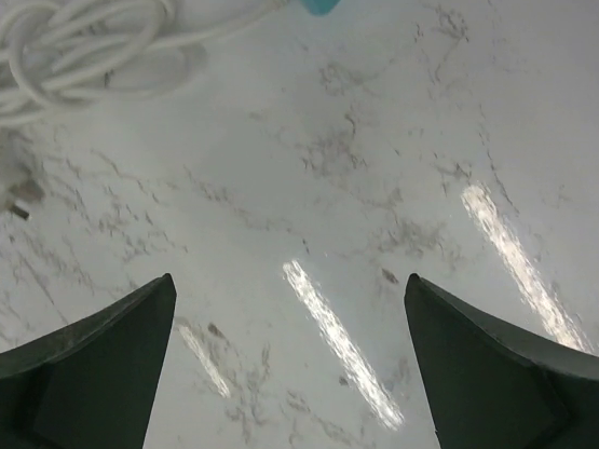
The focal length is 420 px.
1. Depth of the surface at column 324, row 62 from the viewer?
24.5 cm
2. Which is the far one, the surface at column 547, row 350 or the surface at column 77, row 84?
The surface at column 77, row 84
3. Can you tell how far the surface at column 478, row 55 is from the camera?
22.5 cm
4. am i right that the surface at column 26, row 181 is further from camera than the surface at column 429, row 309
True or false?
True
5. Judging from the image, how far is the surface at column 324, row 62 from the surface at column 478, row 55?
8.4 cm
